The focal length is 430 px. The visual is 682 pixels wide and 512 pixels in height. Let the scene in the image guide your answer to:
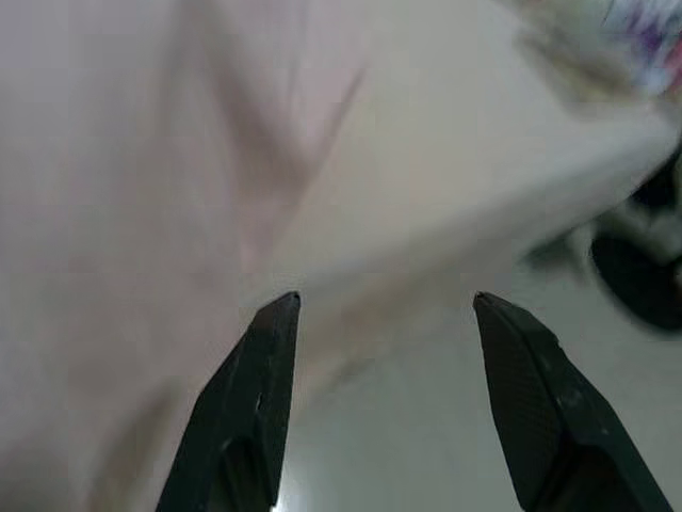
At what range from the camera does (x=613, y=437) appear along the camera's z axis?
0.07 meters

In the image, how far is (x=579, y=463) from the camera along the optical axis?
2.69 inches

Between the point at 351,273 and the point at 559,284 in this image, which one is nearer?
the point at 351,273

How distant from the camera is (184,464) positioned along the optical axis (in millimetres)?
64

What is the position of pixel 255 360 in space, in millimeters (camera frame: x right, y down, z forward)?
(-16, 20, 79)

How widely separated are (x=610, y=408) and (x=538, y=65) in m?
0.60

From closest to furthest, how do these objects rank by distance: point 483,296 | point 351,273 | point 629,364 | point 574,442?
point 574,442 < point 483,296 < point 351,273 < point 629,364

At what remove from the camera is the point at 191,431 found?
0.225 feet

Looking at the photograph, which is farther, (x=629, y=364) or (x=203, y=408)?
(x=629, y=364)

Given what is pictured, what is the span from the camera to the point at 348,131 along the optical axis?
13.48 inches

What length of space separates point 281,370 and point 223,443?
0.072 ft

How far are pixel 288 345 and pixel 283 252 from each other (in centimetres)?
16.4

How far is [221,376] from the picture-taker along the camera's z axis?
7.7 centimetres

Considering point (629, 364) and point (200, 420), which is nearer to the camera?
point (200, 420)

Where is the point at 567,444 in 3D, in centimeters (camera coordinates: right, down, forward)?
(3.5, 3.0, 6.8)

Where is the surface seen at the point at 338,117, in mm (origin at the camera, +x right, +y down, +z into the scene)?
(-3, -107, 345)

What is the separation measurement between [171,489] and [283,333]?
3.5 cm

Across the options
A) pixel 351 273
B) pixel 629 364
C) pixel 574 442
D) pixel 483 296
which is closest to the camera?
pixel 574 442

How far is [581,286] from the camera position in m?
0.85

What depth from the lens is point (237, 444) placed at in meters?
0.07

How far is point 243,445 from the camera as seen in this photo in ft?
0.23

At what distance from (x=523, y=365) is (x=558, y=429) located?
0.01m
